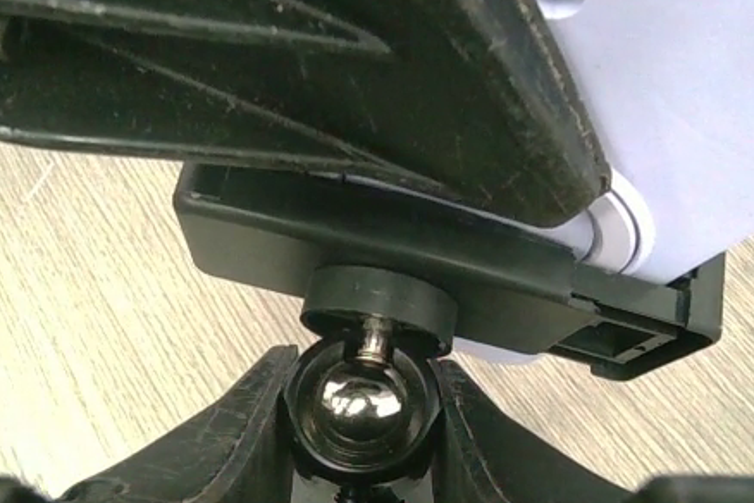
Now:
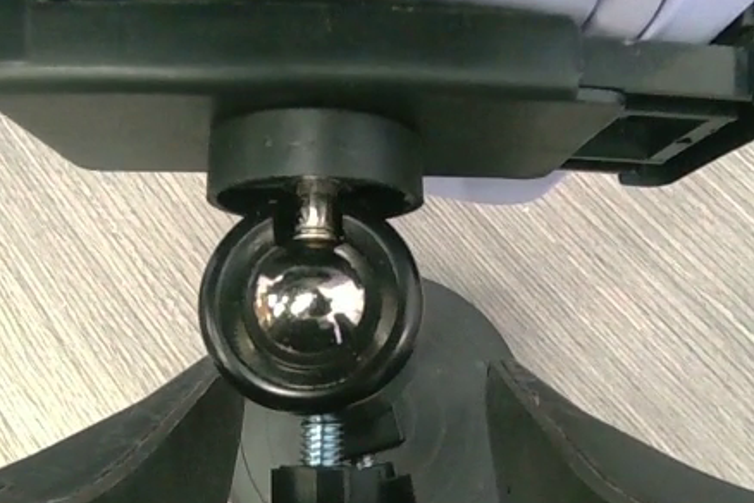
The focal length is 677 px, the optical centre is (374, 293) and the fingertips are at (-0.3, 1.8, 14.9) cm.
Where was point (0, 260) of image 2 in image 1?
[39, 326]
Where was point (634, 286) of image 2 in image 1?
[600, 408]
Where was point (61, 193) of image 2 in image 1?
[102, 272]
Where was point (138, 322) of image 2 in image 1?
[156, 394]
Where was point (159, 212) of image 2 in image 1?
[187, 299]
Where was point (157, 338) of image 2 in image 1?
[172, 410]
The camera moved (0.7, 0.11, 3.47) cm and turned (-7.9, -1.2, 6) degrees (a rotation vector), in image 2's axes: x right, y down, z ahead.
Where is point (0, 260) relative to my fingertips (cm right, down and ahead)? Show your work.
Match in image 1: (39, 326)
Lens distortion: small
With the camera's turn undone = (39, 326) rotated by (7.9, 1.2, -6) degrees = (57, 267)
Shift in x = 57 - 0 = 57 px
Pixels from centre = 57 - 374 = -317 px
Depth = (focal length * move right - pixels from centre * move ahead) / shift = (677 * 0.7 - (-317) * 3.47) / 57 = (473.9 - (-1099.99)) / 57 = 1573.89 / 57 = 27.6 cm
Right of the camera = (x - centre x) * depth / focal length = (0 - 374) * 27.6 / 677 = -15.2 cm
Down from the camera = (y - centre y) * depth / focal length = (260 - 293) * 27.6 / 677 = -1.3 cm
Offset = (right, down, depth) - fingertips = (-15.2, -1.3, 27.6) - (-0.3, 1.8, 14.9) = (-14.9, -3.1, 12.7) cm
Between the fingers? no
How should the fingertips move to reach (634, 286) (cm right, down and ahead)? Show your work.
Match in image 1: (600, 408)
Lens distortion: small
With the camera's turn undone = (600, 408) rotated by (7.9, 1.2, -6) degrees = (619, 289)
Shift in x = 619 - 634 = -15 px
Pixels from centre = 619 - 374 = 245 px
Depth = (focal length * move right - pixels from centre * move ahead) / shift = (677 * 0.7 - 245 * 3.47) / (-15) = (473.9 - 850.15) / (-15) = -376.25 / (-15) = 25.1 cm
Right of the camera = (x - centre x) * depth / focal length = (634 - 374) * 25.1 / 677 = 9.6 cm
Down from the camera = (y - centre y) * depth / focal length = (286 - 293) * 25.1 / 677 = -0.3 cm
Offset = (right, down, depth) - fingertips = (9.6, -0.3, 25.1) - (-0.3, 1.8, 14.9) = (9.9, -2.1, 10.2) cm
Between the fingers? no
